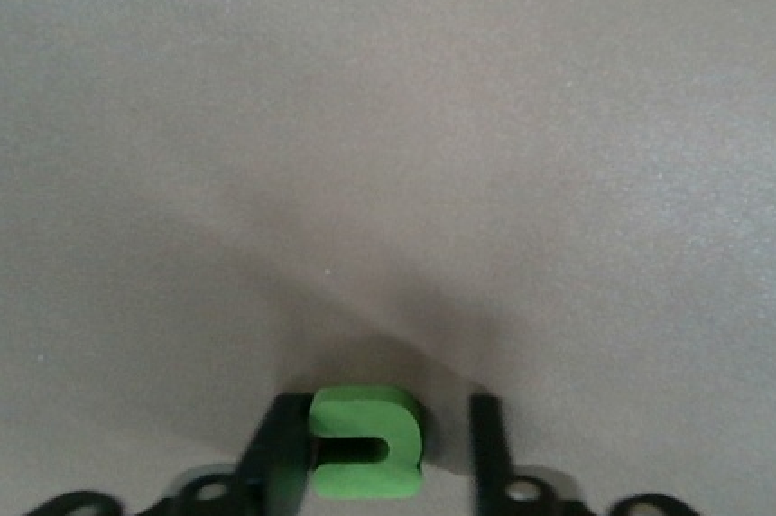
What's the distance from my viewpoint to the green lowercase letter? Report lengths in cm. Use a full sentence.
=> The green lowercase letter has a depth from the camera of 15.3 cm.
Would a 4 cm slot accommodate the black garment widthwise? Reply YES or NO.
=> I can't answer that: there isn't a black garment in the photo.
